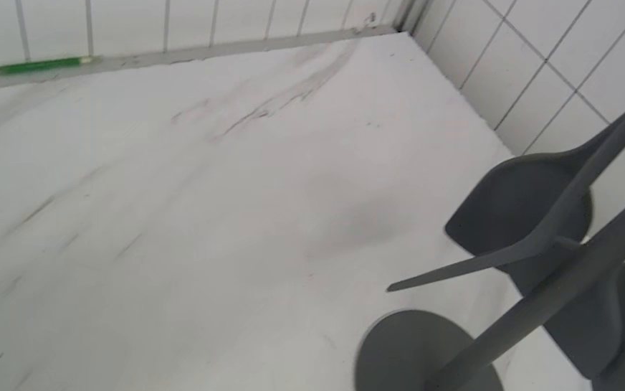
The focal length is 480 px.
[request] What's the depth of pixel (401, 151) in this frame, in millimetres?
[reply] 544 millimetres
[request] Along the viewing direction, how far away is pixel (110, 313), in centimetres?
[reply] 33.9 centimetres
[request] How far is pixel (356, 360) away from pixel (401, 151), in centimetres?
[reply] 24.6 centimetres
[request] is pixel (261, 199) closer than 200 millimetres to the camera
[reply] no
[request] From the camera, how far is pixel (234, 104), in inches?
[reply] 19.7 inches
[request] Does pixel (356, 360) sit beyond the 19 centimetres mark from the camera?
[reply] yes
